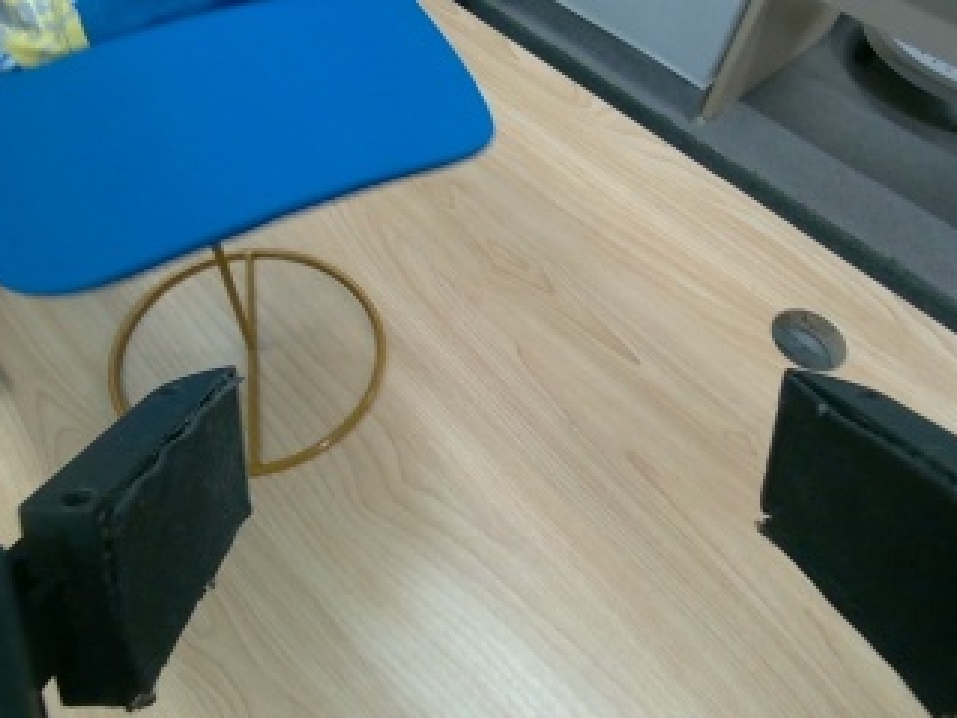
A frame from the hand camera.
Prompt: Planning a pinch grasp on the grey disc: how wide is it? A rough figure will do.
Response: From the image, the width of the grey disc is estimated at 5 cm.

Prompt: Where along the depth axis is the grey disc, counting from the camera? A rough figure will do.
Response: The camera sees the grey disc at a depth of 42 cm.

